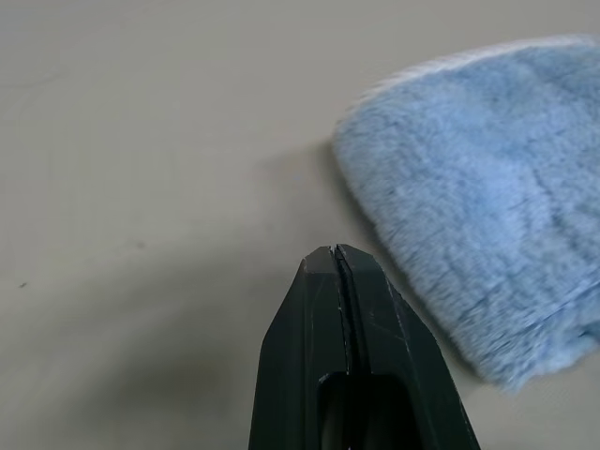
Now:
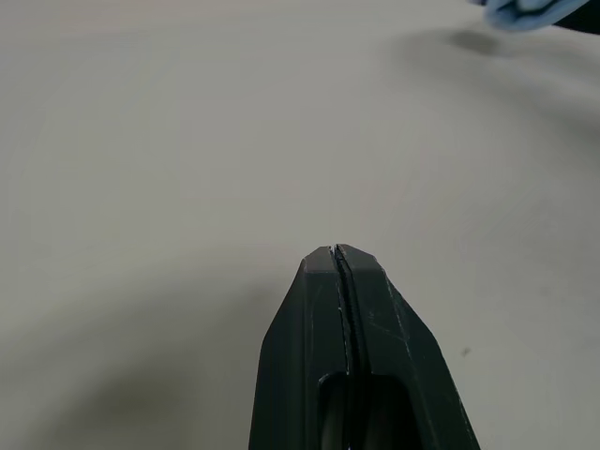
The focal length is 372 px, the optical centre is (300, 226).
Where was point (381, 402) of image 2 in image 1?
on the gripper
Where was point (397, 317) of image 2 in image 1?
on the gripper
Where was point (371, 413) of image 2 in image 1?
on the gripper
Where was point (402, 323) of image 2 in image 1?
on the gripper
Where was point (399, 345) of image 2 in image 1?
on the gripper
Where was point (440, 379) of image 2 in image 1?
on the gripper
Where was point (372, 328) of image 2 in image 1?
on the gripper
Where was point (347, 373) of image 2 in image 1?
on the gripper
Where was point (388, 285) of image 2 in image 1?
on the gripper
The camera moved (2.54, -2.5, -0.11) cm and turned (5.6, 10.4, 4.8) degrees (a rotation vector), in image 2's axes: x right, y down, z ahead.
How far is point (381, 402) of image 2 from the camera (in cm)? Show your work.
In image 1: it moves with the camera, so can't triangulate
Depth by eye ~ 6.0 cm
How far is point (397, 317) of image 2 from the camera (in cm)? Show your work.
In image 1: it moves with the camera, so can't triangulate
Depth by eye ~ 6.6 cm
